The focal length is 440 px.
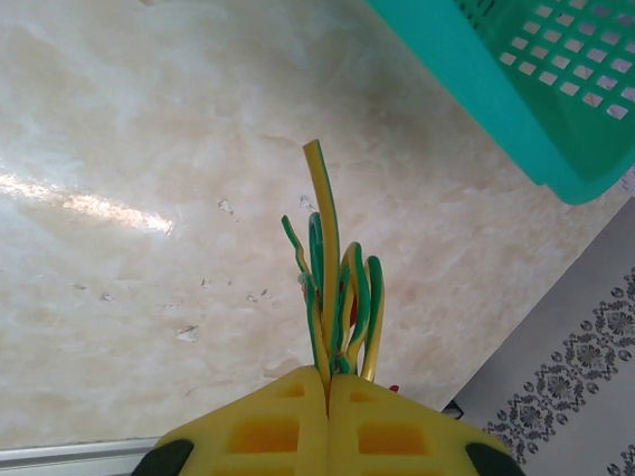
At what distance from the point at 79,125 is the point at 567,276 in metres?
0.647

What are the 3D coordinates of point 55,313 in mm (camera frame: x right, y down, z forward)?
(-136, 39, 230)

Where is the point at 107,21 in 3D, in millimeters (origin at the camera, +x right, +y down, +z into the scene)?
(-81, -83, 168)

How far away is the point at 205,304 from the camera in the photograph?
27.9cm

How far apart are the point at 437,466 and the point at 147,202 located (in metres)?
0.197

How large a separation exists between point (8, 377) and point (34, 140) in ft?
0.457

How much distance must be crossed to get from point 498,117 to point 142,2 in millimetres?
142

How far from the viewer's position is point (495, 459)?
0.059m

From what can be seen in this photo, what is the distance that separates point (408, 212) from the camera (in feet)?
1.076

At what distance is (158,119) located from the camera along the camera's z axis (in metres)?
0.199

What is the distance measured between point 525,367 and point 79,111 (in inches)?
25.73

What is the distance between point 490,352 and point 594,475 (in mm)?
194

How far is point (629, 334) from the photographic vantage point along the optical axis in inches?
22.07

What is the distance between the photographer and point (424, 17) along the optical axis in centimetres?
11.3

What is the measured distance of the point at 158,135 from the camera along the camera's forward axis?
0.204 m

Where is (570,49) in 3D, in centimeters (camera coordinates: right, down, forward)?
(14.0, -10.4, 23.8)

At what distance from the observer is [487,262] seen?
43.7cm

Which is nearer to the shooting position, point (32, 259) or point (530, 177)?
point (530, 177)

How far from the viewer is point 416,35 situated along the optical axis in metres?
0.115

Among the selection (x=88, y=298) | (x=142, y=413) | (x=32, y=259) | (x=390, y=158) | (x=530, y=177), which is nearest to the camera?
(x=530, y=177)

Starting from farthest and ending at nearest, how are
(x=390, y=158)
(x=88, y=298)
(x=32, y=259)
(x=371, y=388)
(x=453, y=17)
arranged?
(x=390, y=158) → (x=88, y=298) → (x=32, y=259) → (x=453, y=17) → (x=371, y=388)

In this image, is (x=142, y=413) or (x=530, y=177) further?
(x=142, y=413)
